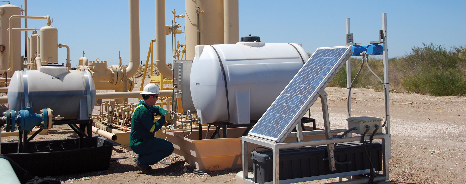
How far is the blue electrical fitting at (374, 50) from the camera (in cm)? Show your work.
Edges: (365, 50), (383, 50)
Actual span ~ 21.3 cm
Span in the image = 383 - 365 = 18 px
Focal length ~ 360 px
Depth = focal length * actual span / span in the image = 360 * 21.3 / 18 = 426.0 cm
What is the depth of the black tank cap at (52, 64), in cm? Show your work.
Edges: (41, 64), (64, 64)
Actual span ~ 37.1 cm
Span in the image = 64 - 41 = 23 px
Depth = focal length * actual span / span in the image = 360 * 37.1 / 23 = 580.7 cm
